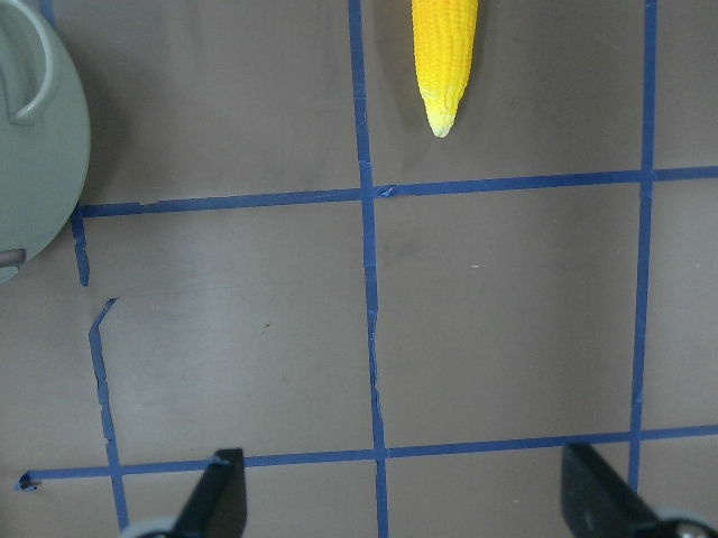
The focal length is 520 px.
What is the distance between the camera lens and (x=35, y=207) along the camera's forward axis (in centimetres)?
35.9

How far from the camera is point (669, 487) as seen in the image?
49.5 centimetres

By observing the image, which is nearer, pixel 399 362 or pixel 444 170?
pixel 444 170

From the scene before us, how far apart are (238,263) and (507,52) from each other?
11.10 inches

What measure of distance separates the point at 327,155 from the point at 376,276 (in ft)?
0.363

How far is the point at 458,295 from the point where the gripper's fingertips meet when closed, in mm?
306

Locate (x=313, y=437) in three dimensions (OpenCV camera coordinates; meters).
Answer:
(-0.043, 0.153, 0.477)

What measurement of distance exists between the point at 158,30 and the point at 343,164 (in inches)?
7.04

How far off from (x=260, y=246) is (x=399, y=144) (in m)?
0.145

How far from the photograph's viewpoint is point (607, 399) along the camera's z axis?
0.477 meters

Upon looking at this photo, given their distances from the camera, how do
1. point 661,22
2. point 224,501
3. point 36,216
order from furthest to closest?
point 661,22 → point 36,216 → point 224,501

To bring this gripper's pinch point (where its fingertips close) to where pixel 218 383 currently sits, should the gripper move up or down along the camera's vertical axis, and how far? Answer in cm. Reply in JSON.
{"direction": "down", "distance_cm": 4.3}

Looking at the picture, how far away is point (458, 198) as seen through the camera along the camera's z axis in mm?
440

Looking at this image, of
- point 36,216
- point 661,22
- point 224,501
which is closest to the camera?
point 224,501

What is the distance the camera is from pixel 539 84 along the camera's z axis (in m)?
0.424

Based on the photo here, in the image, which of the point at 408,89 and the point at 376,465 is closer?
the point at 408,89

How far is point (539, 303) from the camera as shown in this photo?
0.458 meters

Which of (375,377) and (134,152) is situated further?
(375,377)

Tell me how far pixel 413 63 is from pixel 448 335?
23.2cm

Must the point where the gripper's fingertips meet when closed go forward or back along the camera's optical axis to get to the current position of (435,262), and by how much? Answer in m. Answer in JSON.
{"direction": "forward", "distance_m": 0.289}

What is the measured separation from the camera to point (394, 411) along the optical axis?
47.4 cm

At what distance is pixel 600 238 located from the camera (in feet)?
1.473

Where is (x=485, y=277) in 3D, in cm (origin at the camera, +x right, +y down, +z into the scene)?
(10.8, 0.6, 45.3)

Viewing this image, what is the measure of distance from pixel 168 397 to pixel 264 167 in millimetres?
223

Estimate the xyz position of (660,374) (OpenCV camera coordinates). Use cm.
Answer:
(27.3, 9.5, 47.3)

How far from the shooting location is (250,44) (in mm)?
414

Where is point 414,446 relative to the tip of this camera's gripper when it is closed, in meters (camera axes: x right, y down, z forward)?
(0.038, 0.105, 0.321)
